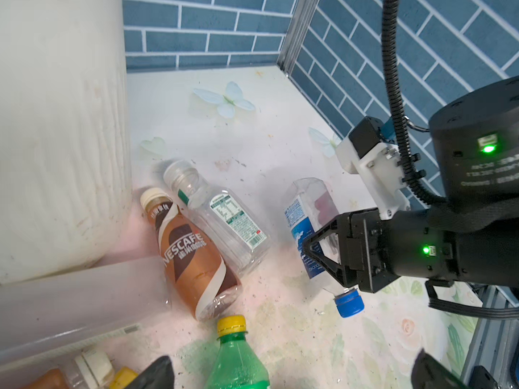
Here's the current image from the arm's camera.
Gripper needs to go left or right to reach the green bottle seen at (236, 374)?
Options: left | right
left

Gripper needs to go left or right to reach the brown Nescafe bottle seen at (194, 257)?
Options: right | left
left

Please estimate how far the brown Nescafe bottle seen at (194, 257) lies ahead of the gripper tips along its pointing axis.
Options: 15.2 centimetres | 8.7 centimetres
15.2 centimetres

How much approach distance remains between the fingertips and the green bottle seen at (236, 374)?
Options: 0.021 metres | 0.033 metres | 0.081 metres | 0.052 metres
0.081 metres

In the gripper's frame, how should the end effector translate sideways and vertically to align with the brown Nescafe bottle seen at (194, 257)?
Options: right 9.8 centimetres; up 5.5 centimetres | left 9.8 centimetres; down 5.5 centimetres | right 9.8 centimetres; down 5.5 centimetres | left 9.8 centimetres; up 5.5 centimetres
left 9.8 centimetres; down 5.5 centimetres

